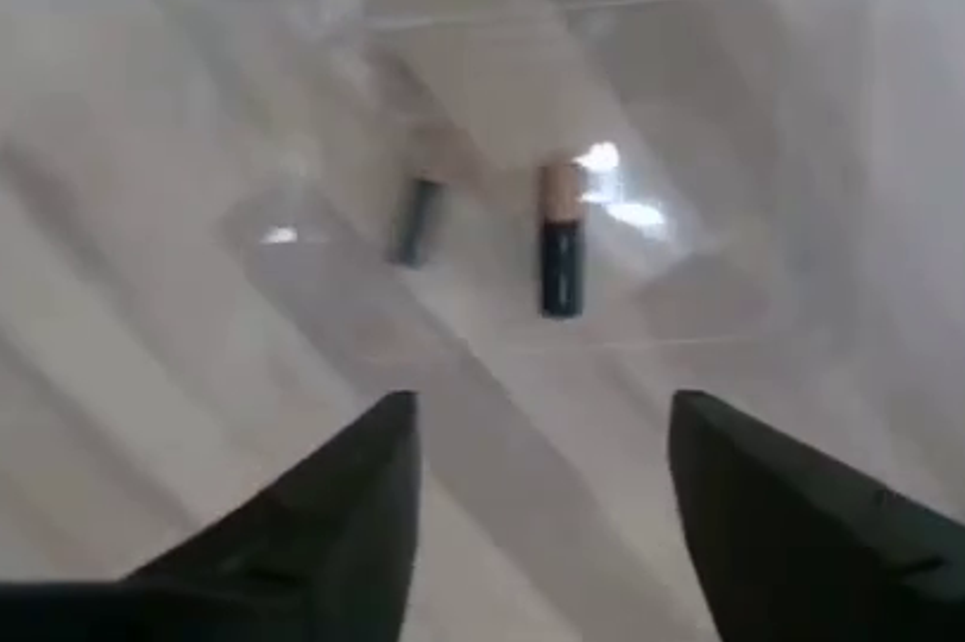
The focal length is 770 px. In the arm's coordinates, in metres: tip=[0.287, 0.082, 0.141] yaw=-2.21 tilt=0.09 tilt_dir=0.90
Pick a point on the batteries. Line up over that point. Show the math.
Batteries: at (557, 269)
Going straight down, the gripper lands at: (557, 186)
Gap right in the picture ≈ 0.001 m
Gap up in the picture ≈ -0.028 m
Picture right, in the arm's axes = (cos(yaw), sin(yaw)) = (cos(-2.21), sin(-2.21)) = (-0.597, -0.803)
Picture up, in the arm's axes = (-sin(yaw), cos(yaw)) = (0.803, -0.597)
Move = gap right × picture right + gap up × picture up = 0.001 × (-0.597, -0.803) + (-0.028) × (0.803, -0.597) = (-0.023, 0.016) m
Target = tip + move = (0.287, 0.082) + (-0.023, 0.016) = (0.264, 0.098) m
Distance to move = √((-0.023)² + 0.016²) = 0.028 m
Lined up to begin with (within 0.02 m)? 0.028 ≥ 0.02, so no
